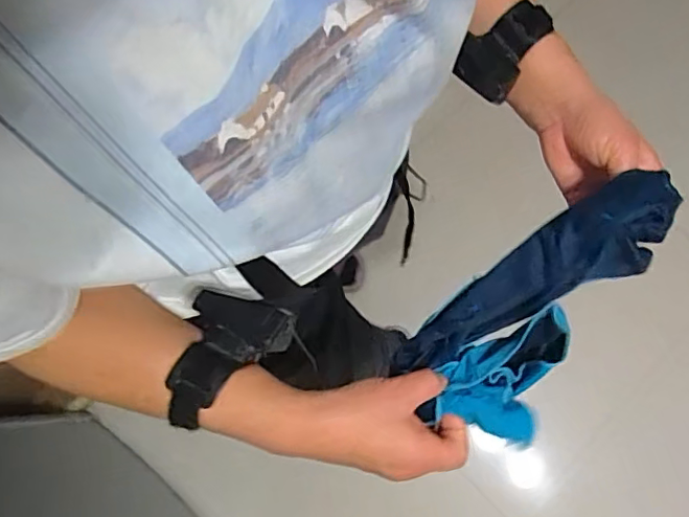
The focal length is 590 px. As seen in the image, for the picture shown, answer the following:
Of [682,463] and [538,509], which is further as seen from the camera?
[538,509]

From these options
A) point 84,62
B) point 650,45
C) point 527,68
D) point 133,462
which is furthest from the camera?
point 650,45

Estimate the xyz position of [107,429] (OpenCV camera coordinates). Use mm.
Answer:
(-528, 385, 1436)

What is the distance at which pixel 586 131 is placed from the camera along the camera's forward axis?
0.44 metres

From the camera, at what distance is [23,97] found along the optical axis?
216mm

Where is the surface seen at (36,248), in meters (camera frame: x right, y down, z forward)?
(-0.116, -0.004, 0.244)

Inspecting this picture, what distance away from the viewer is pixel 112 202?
0.857ft

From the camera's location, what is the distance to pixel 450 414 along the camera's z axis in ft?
1.49

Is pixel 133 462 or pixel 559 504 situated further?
pixel 559 504

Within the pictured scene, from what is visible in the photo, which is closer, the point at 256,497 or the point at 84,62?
the point at 84,62

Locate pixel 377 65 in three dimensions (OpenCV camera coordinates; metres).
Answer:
(0.019, -0.106, 0.323)

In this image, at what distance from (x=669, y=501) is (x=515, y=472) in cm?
42.9

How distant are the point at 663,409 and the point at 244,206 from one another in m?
1.60

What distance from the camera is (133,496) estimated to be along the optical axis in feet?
4.49

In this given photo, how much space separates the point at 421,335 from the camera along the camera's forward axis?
0.48 meters

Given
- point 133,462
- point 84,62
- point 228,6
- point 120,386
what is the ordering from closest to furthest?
point 84,62 < point 228,6 < point 120,386 < point 133,462

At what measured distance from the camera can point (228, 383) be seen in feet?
1.36

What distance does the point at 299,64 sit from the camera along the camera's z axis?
290mm

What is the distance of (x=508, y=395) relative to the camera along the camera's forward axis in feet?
1.49

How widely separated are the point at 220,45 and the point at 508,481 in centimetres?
171.7

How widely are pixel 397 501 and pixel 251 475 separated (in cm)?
52.3

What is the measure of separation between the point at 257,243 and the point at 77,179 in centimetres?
11.3

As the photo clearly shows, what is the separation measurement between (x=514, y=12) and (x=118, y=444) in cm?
131.5
